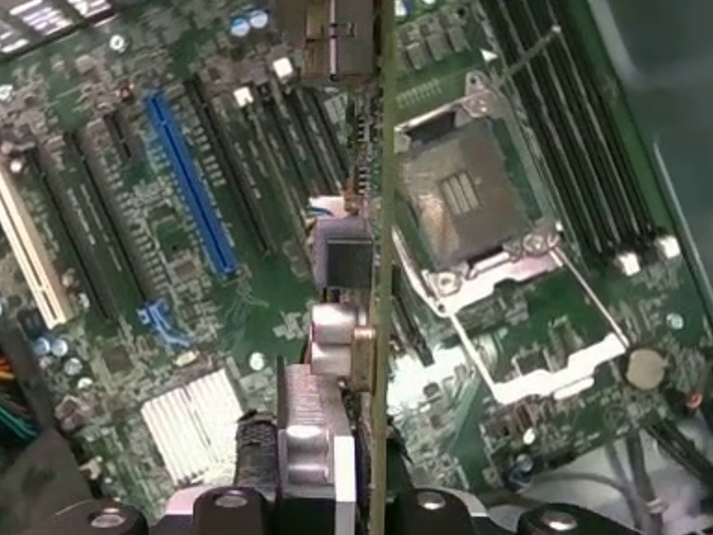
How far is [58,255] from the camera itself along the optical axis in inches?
13.14

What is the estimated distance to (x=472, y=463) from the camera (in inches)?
14.54

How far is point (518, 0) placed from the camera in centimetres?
34.3

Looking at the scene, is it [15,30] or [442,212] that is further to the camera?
[442,212]

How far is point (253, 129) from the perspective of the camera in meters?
0.337

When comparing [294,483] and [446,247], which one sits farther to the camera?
[446,247]

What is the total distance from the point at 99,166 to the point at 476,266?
18.4cm

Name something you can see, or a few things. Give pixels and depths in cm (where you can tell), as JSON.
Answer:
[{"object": "motherboard", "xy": [220, 253], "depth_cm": 33.5}, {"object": "CPU socket", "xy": [468, 192], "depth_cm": 35.3}, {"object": "gpu", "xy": [372, 309]}]

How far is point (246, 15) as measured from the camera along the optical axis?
13.10 inches

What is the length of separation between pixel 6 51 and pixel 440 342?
0.244 m

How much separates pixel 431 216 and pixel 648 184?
0.349 ft

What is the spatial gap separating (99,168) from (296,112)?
3.79 inches

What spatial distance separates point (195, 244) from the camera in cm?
34.1

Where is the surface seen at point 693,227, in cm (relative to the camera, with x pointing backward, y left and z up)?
(-35.6, -15.6, 1.9)

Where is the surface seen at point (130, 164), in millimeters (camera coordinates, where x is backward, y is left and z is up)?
(-333, 106, 48)

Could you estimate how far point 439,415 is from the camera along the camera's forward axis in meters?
0.364

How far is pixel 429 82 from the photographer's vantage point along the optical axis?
34.6 cm

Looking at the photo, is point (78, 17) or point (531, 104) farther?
point (531, 104)
